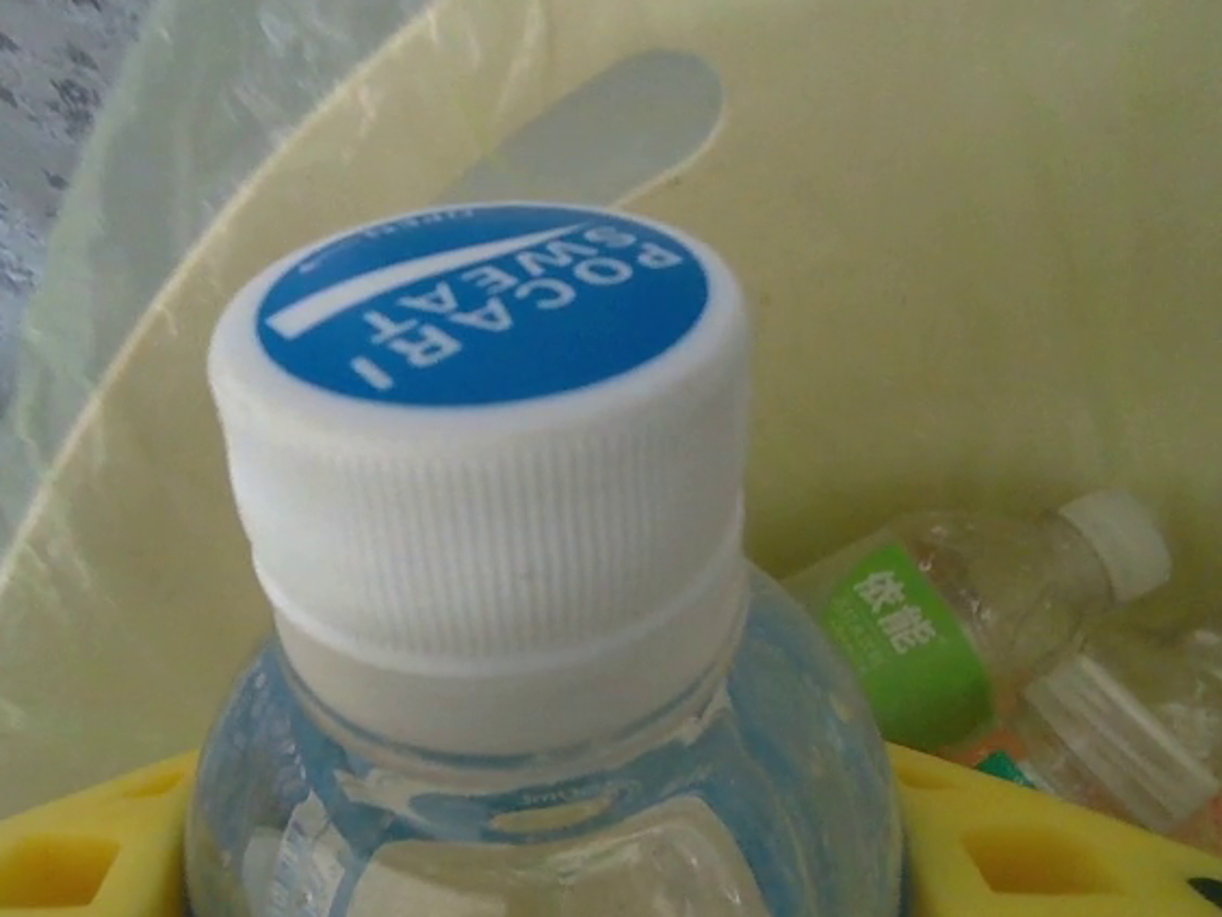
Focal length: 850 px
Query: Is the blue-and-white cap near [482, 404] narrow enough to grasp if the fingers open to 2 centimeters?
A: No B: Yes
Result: A: No
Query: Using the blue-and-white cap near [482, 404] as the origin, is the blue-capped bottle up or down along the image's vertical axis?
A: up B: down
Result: B: down
